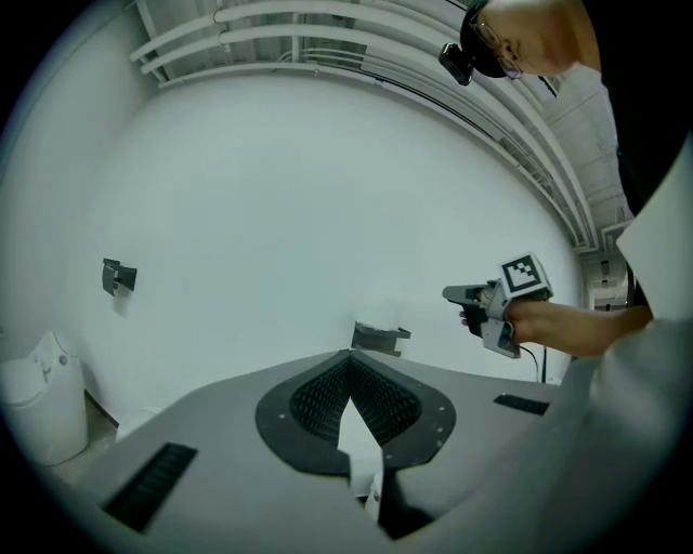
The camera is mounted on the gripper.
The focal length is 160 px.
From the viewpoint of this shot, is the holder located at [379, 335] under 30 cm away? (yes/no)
No
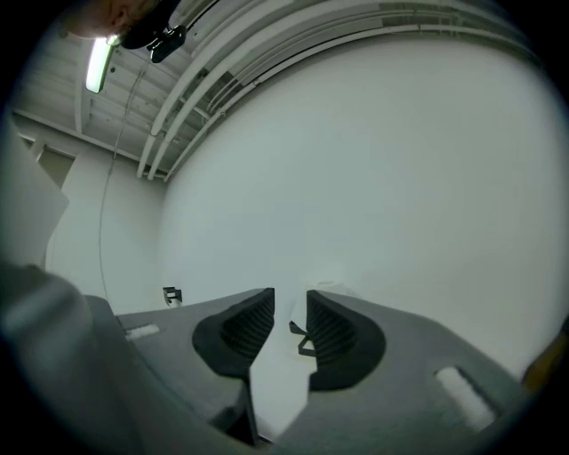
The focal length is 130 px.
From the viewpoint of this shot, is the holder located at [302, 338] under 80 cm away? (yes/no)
Yes
